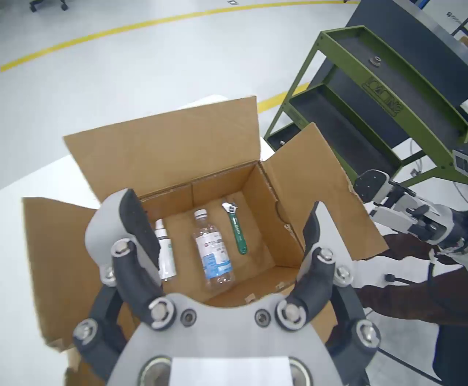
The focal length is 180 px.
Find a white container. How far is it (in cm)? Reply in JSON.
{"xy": [168, 272], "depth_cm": 36.9}
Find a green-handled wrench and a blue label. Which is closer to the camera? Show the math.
Green-handled wrench: pixel (229, 208), depth: about 44.9 cm
Blue label: pixel (213, 269), depth: about 36.7 cm
Depths: 36.7 < 44.9
Answer: blue label
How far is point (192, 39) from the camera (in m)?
1.626
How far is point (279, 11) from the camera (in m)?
2.143
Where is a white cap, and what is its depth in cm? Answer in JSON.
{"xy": [200, 213], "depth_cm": 42.4}
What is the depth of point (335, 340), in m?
0.066
